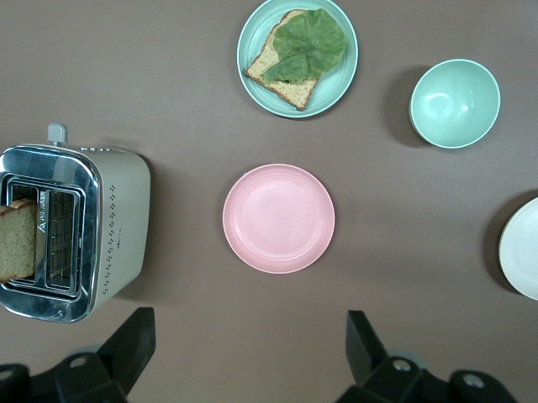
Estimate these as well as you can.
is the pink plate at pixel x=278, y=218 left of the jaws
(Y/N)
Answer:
N
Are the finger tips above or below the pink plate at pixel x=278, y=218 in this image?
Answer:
In the image, the finger tips are below the pink plate at pixel x=278, y=218.
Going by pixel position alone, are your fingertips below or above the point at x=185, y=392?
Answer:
The fingertips appear above the point at x=185, y=392 in the 2D image.
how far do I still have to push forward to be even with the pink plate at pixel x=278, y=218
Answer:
Around 17.1 inches to go.
